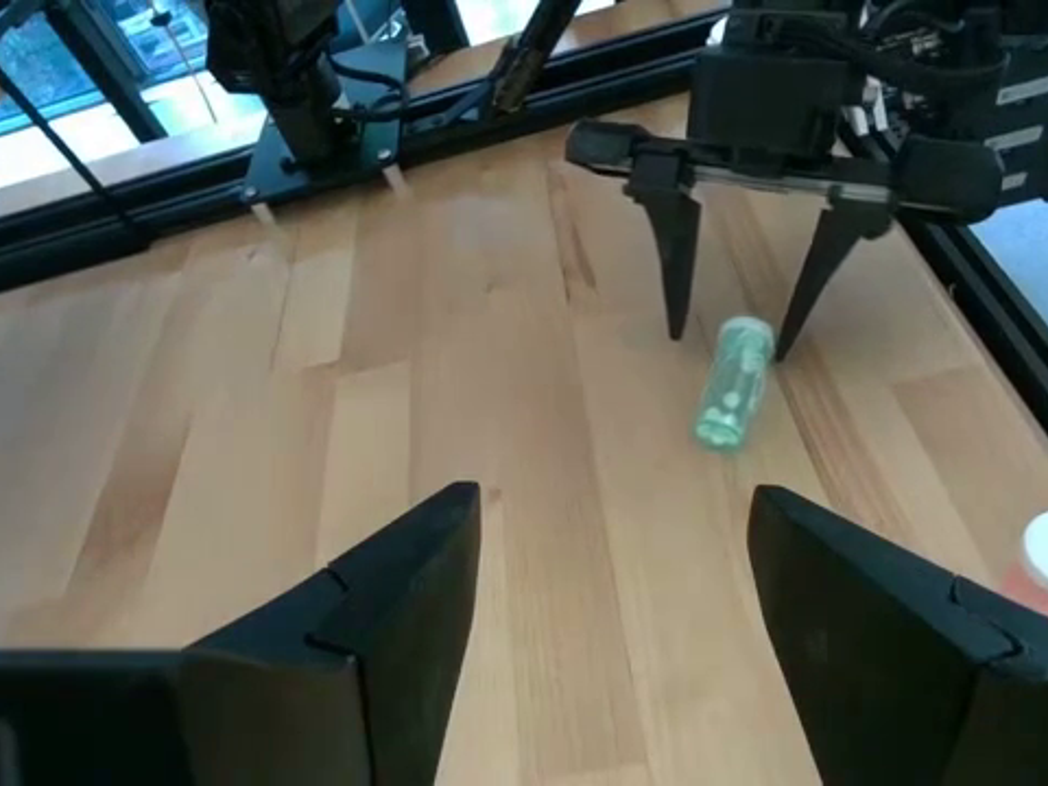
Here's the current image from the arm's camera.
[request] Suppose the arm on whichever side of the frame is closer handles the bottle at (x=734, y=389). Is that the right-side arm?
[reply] Yes.
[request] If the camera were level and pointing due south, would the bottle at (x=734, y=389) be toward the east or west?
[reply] West.
